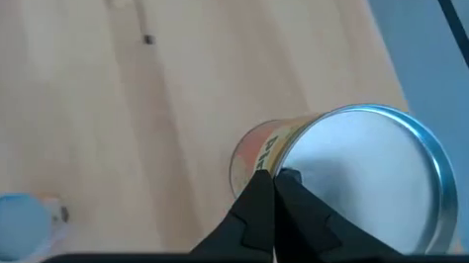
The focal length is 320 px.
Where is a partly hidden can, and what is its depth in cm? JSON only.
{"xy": [19, 225], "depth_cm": 29.2}
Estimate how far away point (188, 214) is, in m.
0.368
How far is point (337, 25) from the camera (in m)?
0.270
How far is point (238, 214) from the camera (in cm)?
7.0
